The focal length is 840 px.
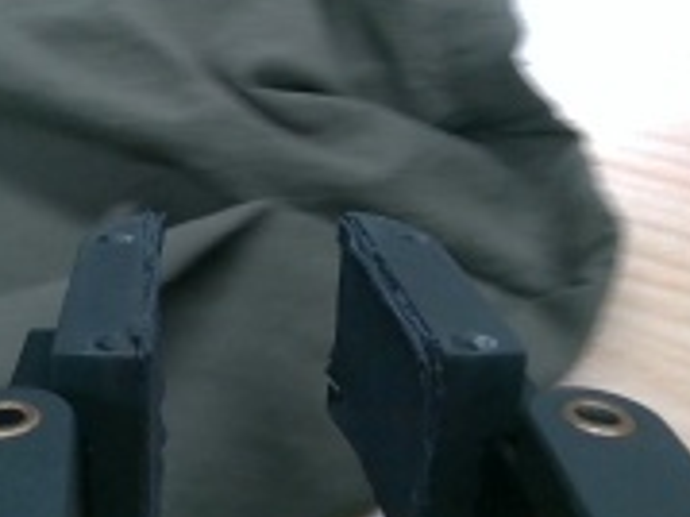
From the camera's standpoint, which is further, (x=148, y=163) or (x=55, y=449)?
(x=148, y=163)

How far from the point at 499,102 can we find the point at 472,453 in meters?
0.118

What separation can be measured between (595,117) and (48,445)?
0.512ft

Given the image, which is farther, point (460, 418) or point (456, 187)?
point (456, 187)

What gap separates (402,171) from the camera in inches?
6.70

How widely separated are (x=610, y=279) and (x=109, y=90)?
0.353ft

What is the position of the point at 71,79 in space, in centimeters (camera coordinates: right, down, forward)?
(-6.0, -4.0, 17.7)

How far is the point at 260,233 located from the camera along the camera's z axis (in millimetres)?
158

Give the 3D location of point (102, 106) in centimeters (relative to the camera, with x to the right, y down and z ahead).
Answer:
(-5.2, -3.3, 17.4)

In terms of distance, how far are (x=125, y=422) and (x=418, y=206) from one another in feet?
0.340

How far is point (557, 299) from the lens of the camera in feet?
0.530

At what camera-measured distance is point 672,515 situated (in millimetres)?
66

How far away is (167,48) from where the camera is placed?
18.4cm

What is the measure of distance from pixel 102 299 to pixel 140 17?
4.97 inches

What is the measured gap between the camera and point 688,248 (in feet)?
0.582

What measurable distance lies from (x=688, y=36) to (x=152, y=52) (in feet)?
0.405

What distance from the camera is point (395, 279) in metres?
0.089

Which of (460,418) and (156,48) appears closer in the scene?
(460,418)

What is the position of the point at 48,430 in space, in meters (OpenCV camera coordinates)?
(-0.025, 0.014, 0.067)

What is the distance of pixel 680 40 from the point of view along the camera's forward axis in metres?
0.208

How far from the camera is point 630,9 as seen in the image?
0.213m
